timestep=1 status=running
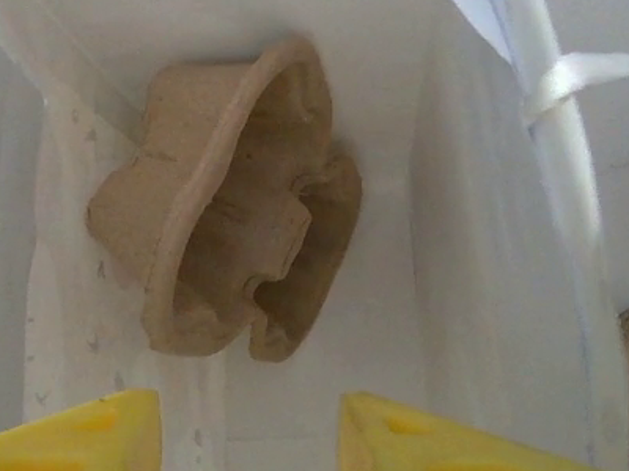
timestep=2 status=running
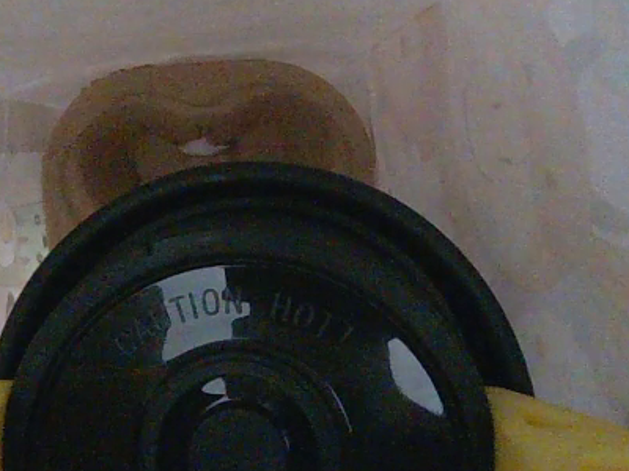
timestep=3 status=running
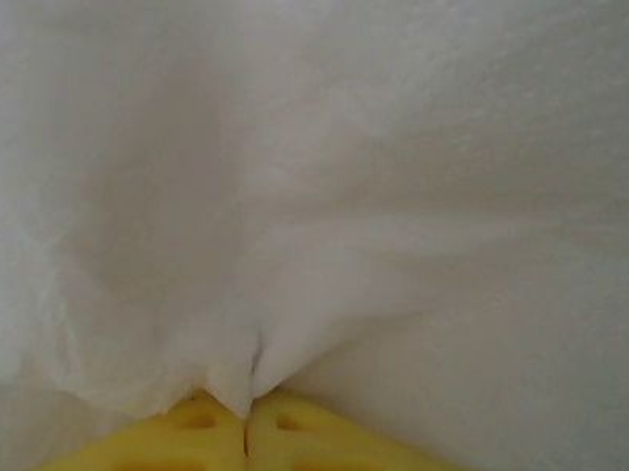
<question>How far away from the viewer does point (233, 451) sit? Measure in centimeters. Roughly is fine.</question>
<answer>about 7 centimeters</answer>
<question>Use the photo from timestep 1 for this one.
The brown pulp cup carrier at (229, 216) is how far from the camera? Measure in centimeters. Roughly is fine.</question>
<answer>about 23 centimeters</answer>
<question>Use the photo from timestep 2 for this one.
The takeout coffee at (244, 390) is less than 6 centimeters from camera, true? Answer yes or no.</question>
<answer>no</answer>
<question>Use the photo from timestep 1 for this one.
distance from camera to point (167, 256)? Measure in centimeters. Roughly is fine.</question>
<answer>about 16 centimeters</answer>
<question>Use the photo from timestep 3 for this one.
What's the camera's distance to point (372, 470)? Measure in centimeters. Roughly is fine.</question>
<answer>about 7 centimeters</answer>
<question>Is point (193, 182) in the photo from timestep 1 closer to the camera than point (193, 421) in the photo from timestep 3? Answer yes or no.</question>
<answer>no</answer>
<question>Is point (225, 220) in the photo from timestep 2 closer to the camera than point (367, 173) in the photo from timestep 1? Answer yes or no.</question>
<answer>yes</answer>
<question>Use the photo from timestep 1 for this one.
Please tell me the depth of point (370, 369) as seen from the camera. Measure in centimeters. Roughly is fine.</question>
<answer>about 35 centimeters</answer>
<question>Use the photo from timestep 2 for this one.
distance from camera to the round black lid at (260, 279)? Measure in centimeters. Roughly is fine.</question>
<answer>about 8 centimeters</answer>
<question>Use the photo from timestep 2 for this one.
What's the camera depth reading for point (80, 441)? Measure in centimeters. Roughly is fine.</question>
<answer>about 7 centimeters</answer>
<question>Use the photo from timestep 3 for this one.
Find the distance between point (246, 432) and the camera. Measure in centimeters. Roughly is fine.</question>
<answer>about 8 centimeters</answer>
